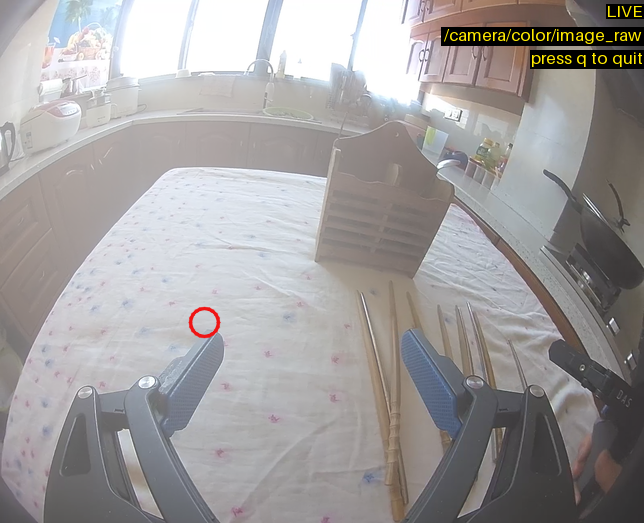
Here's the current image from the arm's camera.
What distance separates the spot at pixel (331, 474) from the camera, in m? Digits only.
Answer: 0.124
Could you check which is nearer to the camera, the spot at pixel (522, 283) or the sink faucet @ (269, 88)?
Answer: spot at pixel (522, 283)
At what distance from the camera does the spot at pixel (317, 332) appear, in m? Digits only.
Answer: 0.224
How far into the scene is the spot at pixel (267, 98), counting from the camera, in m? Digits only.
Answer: 1.320
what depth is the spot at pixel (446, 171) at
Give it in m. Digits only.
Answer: 0.855
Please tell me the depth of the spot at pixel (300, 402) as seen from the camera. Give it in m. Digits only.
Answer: 0.167
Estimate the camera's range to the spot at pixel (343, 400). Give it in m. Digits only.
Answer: 0.174
